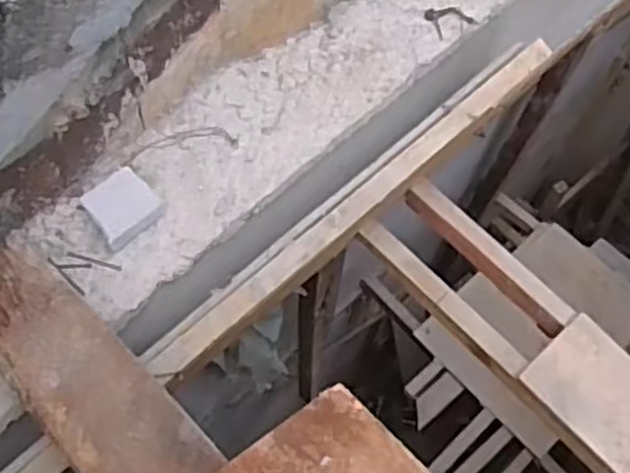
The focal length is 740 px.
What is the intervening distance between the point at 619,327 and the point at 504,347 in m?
1.383

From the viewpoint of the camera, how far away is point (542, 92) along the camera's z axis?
2.018 m

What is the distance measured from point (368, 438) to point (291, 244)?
0.293m

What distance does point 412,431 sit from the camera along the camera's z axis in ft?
7.548

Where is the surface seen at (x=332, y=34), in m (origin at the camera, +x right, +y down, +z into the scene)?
(0.024, -0.285, 1.050)

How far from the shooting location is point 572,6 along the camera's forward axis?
1284mm

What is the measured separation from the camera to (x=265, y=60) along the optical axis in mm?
1018

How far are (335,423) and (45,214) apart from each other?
44.5cm

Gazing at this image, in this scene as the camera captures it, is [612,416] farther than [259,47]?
Yes

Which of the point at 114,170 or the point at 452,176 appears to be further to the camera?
the point at 452,176

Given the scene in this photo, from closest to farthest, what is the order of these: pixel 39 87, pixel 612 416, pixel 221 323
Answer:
pixel 39 87 < pixel 221 323 < pixel 612 416

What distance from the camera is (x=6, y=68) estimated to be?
68.7cm

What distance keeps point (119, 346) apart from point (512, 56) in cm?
66.7

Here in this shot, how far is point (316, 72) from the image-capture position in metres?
1.022

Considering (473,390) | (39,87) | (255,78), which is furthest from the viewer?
(473,390)

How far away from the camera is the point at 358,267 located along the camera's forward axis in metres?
2.469

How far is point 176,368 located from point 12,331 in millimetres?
184

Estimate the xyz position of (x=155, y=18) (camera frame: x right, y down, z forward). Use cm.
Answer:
(-17.8, -24.3, 82.5)

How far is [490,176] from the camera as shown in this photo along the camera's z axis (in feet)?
8.162

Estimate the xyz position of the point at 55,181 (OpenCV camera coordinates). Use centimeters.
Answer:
(-31.2, -6.7, 88.5)

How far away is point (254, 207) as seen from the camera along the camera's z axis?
0.941 meters

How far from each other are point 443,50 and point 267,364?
80.4cm

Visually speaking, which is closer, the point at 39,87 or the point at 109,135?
the point at 39,87
